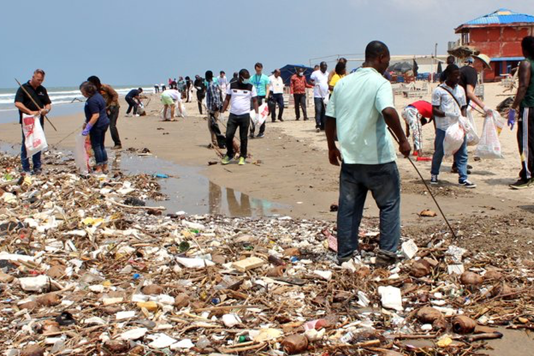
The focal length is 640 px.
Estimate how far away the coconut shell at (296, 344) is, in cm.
375.0
